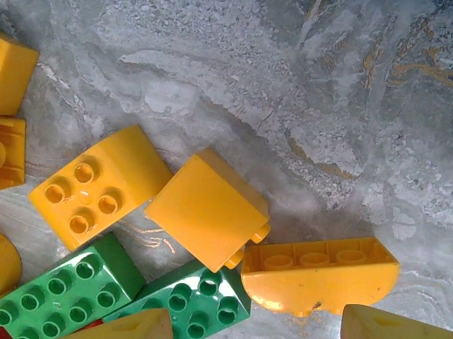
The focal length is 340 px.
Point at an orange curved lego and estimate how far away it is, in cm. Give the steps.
Pixel: (319, 274)
Edge pixels: (242, 284), (398, 272)
Size in the image = sqrt((398 - 242)**2 + (284 - 272)**2) = 156 px
Real size ~ 6.3 cm
Distance = focal length * real size / size in the image = 340 * 6.3 / 156 = 13.7 cm
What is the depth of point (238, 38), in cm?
14.8
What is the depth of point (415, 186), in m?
0.16
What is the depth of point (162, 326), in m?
0.09
